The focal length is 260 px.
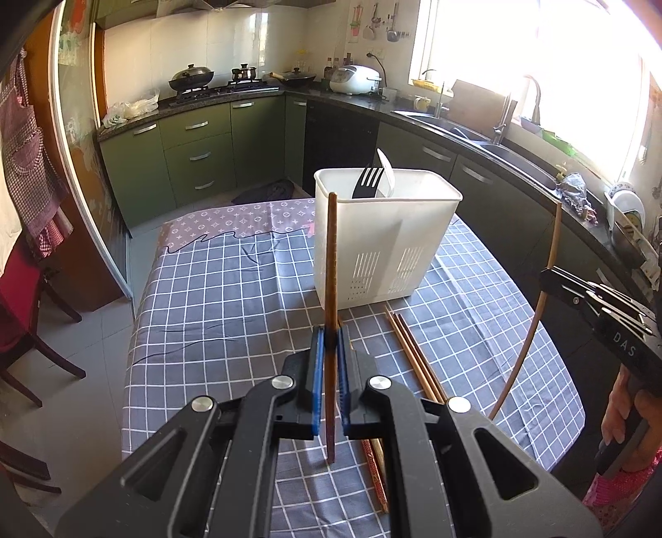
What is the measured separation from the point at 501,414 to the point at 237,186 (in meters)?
1.948

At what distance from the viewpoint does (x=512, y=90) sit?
0.705 meters

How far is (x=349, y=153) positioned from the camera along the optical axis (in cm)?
123.9

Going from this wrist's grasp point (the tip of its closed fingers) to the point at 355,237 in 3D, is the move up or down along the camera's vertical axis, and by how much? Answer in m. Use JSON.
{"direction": "up", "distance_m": 0.065}

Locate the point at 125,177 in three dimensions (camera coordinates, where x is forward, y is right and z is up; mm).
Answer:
(1126, -1267, 585)

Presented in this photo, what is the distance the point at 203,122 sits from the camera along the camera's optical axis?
4.102ft

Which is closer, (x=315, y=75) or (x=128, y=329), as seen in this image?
(x=128, y=329)

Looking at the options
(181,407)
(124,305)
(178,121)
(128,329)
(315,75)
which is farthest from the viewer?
(315,75)

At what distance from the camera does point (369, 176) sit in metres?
0.248

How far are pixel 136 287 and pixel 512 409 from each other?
63.55 inches

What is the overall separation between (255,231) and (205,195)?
1511mm

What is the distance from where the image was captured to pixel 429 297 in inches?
13.35

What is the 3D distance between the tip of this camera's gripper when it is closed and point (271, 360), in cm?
15.6

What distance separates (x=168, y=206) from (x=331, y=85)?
137.4cm

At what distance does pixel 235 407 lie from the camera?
0.236ft

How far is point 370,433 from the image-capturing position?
6.6cm

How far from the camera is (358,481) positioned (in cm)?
17.4

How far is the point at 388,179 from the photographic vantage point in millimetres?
248

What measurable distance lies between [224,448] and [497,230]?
0.956m

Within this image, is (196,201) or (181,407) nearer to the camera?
(181,407)

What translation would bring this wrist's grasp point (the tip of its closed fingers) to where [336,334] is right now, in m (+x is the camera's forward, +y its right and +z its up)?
(-0.015, 0.004, 0.006)

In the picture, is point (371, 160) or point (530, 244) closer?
point (530, 244)

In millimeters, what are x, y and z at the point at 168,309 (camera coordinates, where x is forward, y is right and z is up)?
(287, -213, -51)

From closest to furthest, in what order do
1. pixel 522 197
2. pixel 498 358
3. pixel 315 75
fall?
pixel 498 358, pixel 522 197, pixel 315 75

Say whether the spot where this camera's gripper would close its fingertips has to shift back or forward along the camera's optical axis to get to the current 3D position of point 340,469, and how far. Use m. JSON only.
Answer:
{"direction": "forward", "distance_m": 0.053}

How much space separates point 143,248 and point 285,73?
5.479 ft

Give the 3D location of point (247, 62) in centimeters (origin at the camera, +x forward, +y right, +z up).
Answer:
(148.0, -66.7, 171.1)
